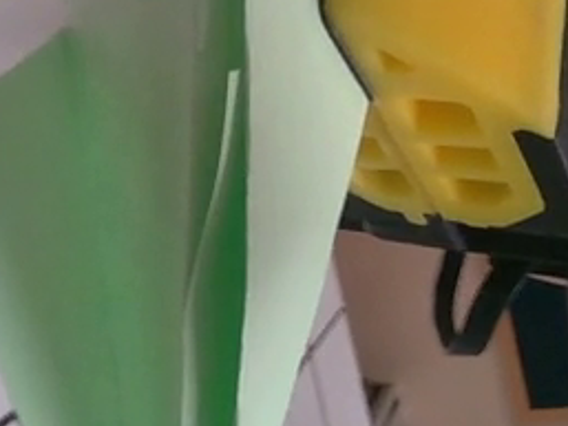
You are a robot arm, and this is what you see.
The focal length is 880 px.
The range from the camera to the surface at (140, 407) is 11.1 cm.
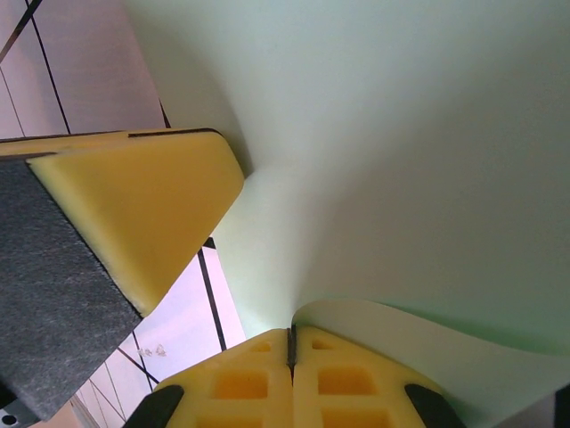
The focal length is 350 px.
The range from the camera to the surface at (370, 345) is 8.0 cm.
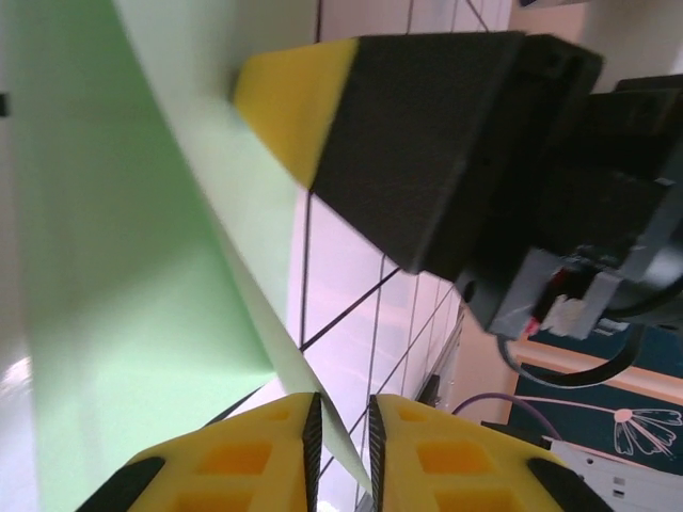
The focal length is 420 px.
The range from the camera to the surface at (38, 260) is 8.2 cm.
